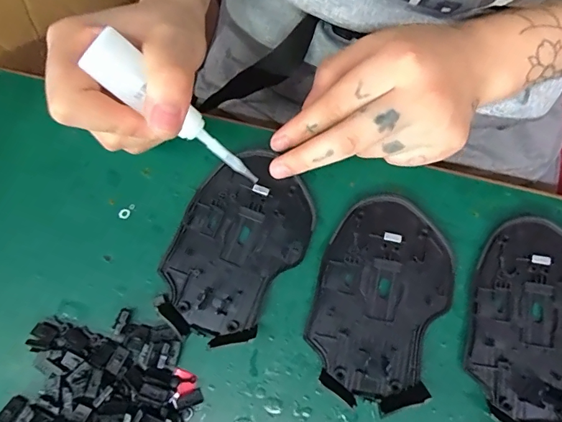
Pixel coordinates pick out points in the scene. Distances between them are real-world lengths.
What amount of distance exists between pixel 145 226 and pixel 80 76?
0.10 metres

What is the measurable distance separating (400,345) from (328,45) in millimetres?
225

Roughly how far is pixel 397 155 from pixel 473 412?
0.15 metres

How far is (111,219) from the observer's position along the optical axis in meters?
0.26

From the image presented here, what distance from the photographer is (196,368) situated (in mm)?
235

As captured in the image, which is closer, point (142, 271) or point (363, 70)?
point (363, 70)

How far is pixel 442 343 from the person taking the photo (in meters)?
0.23

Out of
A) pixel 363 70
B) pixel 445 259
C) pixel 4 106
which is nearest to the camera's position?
pixel 363 70

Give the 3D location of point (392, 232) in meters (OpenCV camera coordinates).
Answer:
(0.066, 0.013, 0.244)

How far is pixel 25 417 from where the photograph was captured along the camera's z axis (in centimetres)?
22.4

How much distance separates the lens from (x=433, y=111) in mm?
220

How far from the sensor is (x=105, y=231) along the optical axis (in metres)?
0.26

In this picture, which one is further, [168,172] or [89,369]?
[168,172]

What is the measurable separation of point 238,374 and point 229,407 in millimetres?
18

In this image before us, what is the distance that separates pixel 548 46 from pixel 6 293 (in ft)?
1.21

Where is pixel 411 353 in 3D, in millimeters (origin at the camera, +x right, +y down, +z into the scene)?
(73, 80, 231)

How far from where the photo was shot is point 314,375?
0.23 metres

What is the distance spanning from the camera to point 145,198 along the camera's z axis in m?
0.26

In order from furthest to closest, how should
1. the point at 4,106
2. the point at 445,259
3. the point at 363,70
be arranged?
the point at 4,106, the point at 445,259, the point at 363,70

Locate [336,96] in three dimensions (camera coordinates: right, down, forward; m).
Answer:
(0.030, -0.062, 0.225)

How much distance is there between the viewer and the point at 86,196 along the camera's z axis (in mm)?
262

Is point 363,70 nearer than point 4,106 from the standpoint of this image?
Yes
